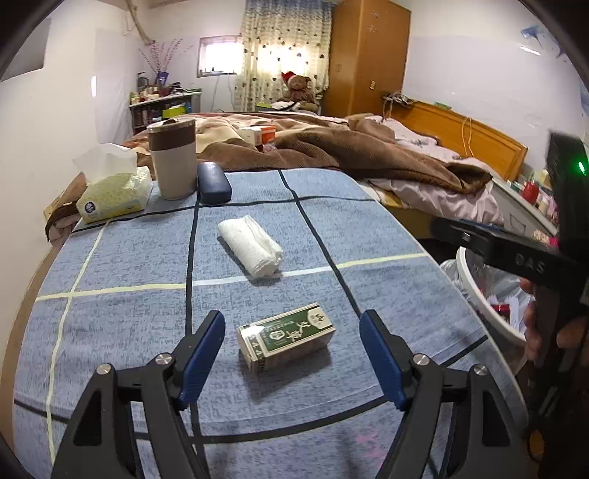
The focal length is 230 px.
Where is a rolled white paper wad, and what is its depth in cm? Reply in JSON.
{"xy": [252, 244], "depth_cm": 24.3}
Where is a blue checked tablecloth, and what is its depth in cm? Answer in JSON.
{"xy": [128, 257], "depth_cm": 23.7}
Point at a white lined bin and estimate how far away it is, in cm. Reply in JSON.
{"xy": [478, 290], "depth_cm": 23.6}
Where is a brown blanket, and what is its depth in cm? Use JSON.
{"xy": [368, 155], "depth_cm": 68.2}
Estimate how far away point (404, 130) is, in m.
1.382
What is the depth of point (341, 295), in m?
0.229
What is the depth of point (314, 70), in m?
1.964
